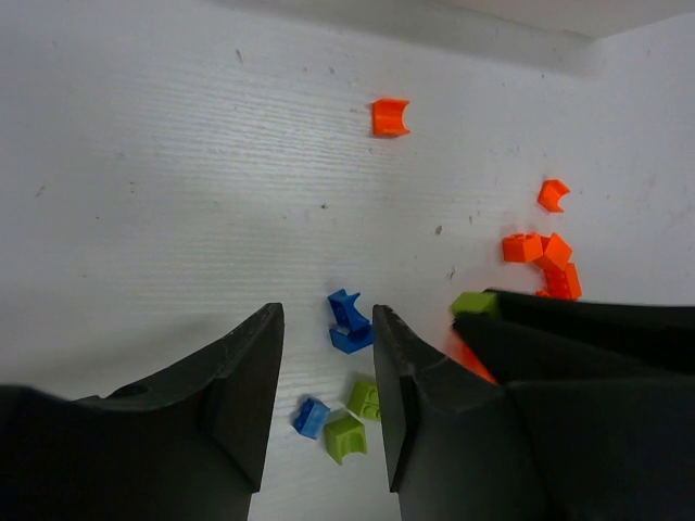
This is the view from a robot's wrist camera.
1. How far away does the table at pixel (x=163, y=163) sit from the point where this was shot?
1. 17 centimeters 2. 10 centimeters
1
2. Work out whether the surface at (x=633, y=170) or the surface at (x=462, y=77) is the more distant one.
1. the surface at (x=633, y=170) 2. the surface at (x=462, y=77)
1
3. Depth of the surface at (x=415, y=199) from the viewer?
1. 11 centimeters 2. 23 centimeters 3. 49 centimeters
2
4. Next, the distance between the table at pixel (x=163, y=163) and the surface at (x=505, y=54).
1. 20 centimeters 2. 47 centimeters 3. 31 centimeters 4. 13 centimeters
1
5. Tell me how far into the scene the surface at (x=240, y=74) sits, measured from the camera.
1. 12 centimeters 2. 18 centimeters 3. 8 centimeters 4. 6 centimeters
2
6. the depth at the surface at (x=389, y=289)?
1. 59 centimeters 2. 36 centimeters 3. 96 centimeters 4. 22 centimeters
4
